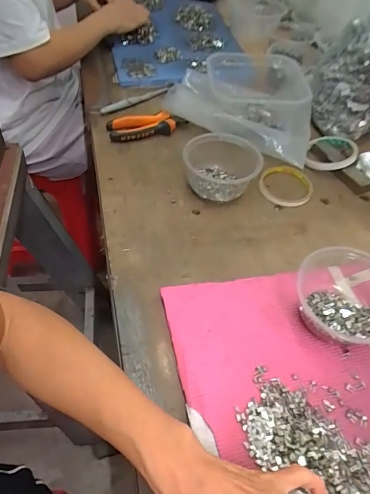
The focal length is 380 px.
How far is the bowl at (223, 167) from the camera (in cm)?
59.2
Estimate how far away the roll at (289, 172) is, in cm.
61.2
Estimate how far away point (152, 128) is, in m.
0.68
